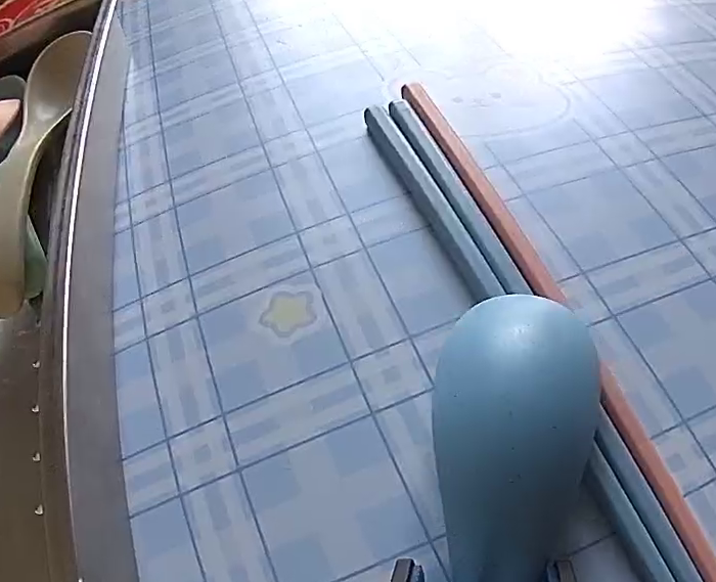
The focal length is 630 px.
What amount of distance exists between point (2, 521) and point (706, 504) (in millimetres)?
182

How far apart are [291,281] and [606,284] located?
8.7cm

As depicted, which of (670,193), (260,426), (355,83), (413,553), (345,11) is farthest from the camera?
(345,11)

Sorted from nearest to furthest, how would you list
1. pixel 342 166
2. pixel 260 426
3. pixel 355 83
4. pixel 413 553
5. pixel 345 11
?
pixel 413 553, pixel 260 426, pixel 342 166, pixel 355 83, pixel 345 11

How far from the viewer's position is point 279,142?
22.0 centimetres

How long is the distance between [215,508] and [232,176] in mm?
115

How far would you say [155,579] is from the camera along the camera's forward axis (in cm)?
13.1

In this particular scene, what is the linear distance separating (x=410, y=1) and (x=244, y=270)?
17.3cm

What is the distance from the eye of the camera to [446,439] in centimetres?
12.1

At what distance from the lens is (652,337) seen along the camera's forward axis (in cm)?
15.0

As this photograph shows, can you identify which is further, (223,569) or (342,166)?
(342,166)

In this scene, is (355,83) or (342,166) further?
(355,83)

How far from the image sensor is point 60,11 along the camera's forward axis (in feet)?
0.873

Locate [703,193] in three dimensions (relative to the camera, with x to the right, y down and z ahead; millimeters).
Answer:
(108, -36, 180)

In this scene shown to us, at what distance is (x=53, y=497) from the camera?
0.341 feet

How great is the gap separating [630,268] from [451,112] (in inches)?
3.52

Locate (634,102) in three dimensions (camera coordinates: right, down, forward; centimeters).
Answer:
(9.8, -7.4, 21.3)

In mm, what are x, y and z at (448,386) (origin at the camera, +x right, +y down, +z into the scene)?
(19, 19, 128)

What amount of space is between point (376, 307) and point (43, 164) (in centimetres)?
14.0

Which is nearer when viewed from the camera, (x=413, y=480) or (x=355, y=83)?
(x=413, y=480)

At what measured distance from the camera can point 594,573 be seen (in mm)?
116

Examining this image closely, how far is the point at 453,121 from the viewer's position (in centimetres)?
21.5

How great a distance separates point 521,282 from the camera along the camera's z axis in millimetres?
160
